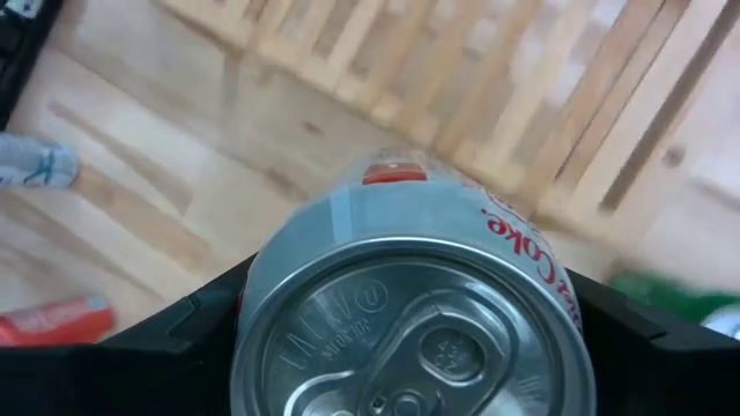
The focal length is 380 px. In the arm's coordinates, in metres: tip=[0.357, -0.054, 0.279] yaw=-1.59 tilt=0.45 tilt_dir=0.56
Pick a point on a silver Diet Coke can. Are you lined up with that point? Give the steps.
Silver Diet Coke can: pixel (405, 302)
Where the gripper would land: (404, 268)
Error right in the picture ≈ 0.008 m
Error up in the picture ≈ 0.001 m
Picture right, in the arm's axes = (cos(yaw), sin(yaw)) = (cos(-1.59), sin(-1.59)) = (-0.019, -1.000)
Picture up, in the arm's axes = (-sin(yaw), cos(yaw)) = (1.000, -0.019)
Move = error right × picture right + error up × picture up = 0.008 × (-0.019, -1.000) + 0.001 × (1.000, -0.019) = (0.001, -0.008) m
Target = tip + move = (0.357, -0.054) + (0.001, -0.008) = (0.358, -0.062) m
Length of the move = √(0.001² + (-0.008)²) = 0.008 m
Lined up (within 0.02 m)? 0.008 < 0.02, so yes
